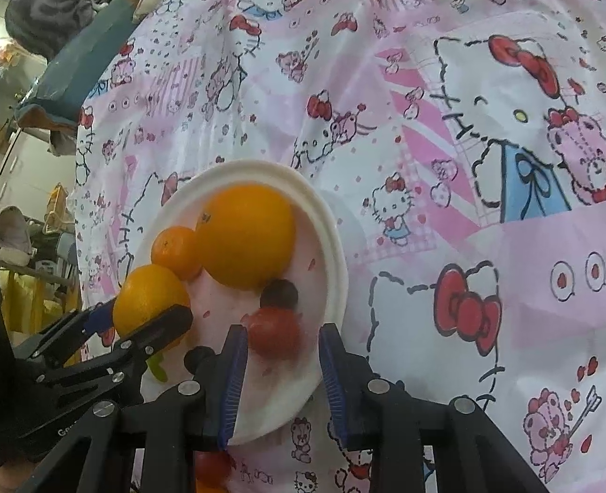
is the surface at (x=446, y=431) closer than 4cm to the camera Nope
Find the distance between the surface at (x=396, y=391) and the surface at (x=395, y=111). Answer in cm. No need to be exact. Straight line: 16cm.
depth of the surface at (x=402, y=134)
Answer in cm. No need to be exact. That's 16cm.
